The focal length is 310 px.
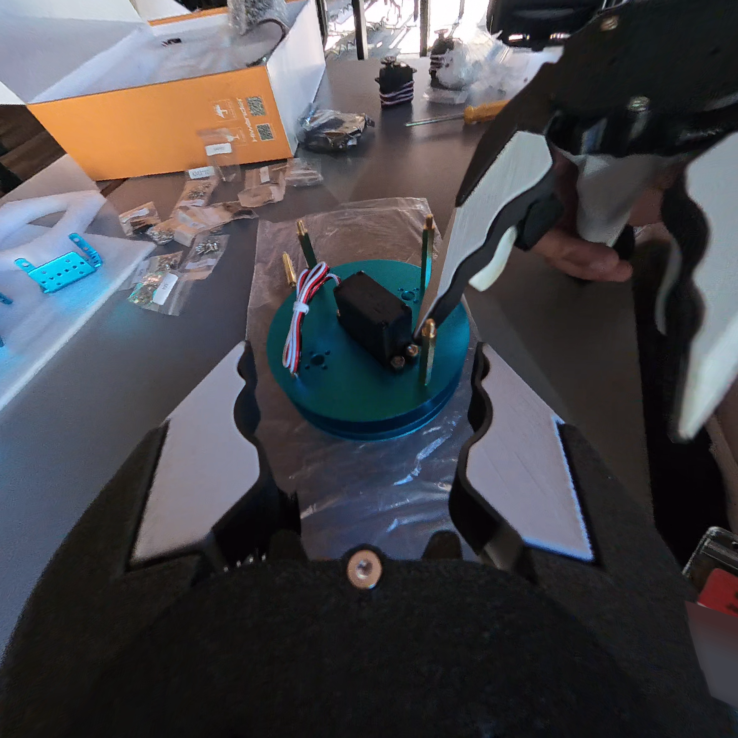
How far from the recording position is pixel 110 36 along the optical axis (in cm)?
47.6

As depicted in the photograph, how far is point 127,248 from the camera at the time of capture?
320 millimetres

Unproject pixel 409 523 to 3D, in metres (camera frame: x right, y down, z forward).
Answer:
(0.022, 0.083, 0.167)

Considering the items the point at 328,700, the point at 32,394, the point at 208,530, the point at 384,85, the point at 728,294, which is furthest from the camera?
the point at 384,85

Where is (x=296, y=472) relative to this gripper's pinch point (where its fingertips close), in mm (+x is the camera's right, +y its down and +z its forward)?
(-44, 77, 35)

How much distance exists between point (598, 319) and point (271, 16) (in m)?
0.584

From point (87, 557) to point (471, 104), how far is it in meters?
0.561

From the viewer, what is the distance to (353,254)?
0.284 metres

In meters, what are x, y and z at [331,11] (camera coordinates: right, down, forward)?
(-0.407, -3.926, 3.398)

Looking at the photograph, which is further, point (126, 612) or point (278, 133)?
point (278, 133)

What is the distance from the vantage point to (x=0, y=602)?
0.169 metres

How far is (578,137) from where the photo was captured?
0.128m

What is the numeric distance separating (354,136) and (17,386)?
41.5 centimetres

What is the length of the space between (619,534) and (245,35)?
65.7 centimetres

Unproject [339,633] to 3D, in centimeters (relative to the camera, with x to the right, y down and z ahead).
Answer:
(-0.4, 3.8, 4.5)

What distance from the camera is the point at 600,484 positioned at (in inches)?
2.76

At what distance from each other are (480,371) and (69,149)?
560 mm

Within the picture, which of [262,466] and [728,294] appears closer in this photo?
[262,466]

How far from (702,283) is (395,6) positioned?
4755mm

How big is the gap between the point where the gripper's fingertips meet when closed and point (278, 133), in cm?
35.0

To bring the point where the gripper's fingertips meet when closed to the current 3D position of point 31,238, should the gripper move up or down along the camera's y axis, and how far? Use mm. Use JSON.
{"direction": "up", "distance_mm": 134}

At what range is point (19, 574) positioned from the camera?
0.175 meters

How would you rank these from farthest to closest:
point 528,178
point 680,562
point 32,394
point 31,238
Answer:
1. point 31,238
2. point 32,394
3. point 680,562
4. point 528,178

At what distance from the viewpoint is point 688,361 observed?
9.6 centimetres

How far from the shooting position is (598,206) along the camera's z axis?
16.1 cm

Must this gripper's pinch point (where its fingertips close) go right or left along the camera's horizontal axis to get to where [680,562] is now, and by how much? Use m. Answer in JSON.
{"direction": "right", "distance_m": 0.154}

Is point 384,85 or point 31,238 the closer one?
point 31,238
